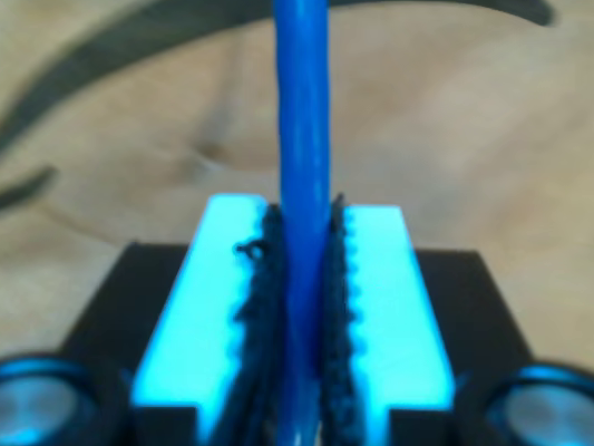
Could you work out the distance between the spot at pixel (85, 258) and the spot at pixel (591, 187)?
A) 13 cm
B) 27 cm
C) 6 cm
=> B
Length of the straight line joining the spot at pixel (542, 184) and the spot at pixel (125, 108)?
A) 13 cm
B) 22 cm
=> B
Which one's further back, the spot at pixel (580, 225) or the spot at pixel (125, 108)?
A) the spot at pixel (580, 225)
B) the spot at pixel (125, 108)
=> A
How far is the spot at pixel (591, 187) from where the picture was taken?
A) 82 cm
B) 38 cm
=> B
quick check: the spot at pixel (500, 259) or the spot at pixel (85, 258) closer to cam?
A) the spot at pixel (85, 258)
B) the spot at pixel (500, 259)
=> A
